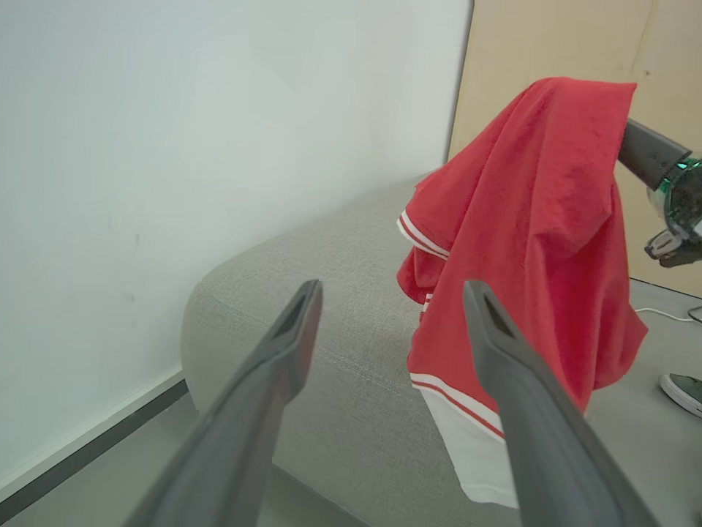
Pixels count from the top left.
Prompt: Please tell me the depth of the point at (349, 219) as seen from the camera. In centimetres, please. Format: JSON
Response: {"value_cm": 70.5}

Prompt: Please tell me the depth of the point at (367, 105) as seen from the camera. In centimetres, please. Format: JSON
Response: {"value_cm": 95.5}

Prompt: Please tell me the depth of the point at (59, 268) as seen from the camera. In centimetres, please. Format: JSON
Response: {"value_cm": 49.7}

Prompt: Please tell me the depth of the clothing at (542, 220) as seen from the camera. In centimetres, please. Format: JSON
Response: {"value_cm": 18.9}

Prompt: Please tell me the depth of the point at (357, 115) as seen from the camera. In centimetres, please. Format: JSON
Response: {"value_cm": 93.1}

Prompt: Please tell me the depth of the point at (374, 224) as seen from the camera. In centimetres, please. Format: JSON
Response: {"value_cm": 67.9}

